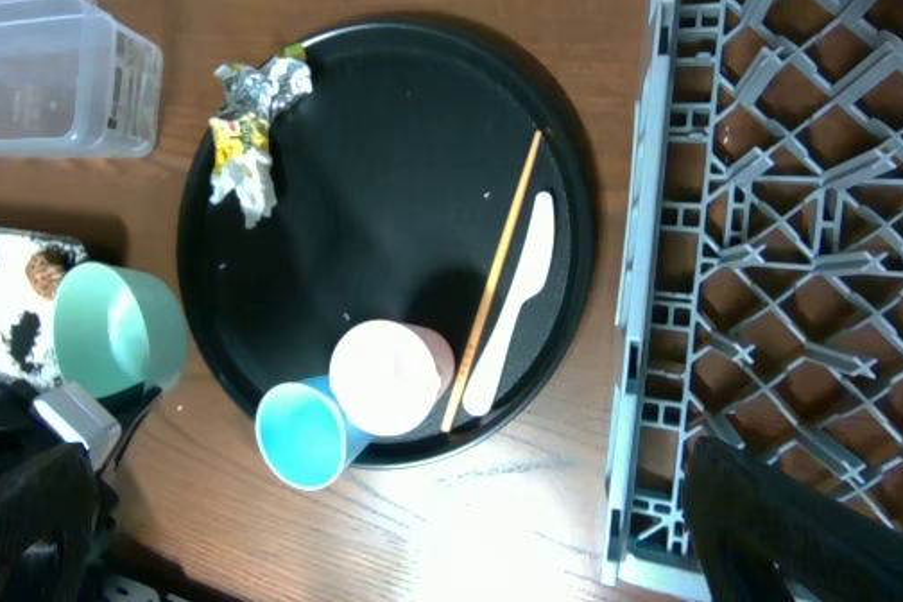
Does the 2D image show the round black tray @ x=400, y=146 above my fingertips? yes
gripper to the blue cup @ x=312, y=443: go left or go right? left
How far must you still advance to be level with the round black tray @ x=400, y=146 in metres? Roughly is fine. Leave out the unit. 0.41
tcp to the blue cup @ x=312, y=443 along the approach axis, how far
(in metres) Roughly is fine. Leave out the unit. 0.26
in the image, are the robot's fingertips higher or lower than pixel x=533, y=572 higher
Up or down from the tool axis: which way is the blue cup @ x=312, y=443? down
